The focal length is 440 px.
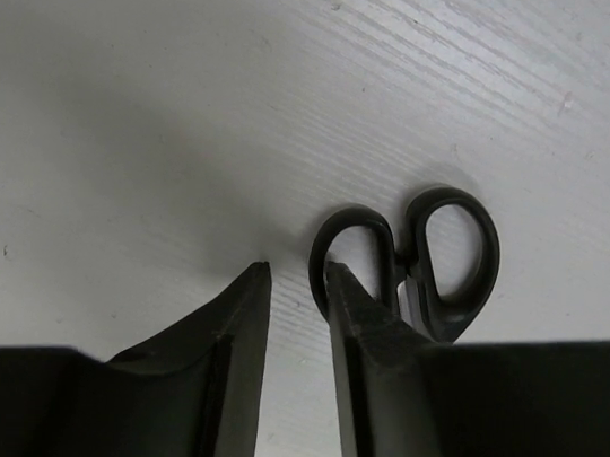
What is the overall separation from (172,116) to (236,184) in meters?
0.027

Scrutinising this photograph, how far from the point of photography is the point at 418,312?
153 mm

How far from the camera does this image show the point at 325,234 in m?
0.142

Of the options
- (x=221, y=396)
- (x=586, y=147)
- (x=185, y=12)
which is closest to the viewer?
(x=221, y=396)

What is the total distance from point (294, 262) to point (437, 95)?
0.230 feet

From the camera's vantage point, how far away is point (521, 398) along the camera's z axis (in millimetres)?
32

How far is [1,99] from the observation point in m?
0.124

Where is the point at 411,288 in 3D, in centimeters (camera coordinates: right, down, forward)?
(3.7, 2.1, 15.3)

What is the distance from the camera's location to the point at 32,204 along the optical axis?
0.137 metres

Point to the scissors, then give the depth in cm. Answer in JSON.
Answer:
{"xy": [414, 283], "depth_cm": 15.1}

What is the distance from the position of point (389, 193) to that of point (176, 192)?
67mm

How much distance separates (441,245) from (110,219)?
0.109 m

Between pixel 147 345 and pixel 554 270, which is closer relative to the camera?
pixel 147 345

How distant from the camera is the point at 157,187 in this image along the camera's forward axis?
137 millimetres

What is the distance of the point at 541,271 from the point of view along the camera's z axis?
15.9 cm

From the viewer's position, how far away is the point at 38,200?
0.447 feet

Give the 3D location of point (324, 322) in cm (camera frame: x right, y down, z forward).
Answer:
(0.7, 3.4, 16.1)
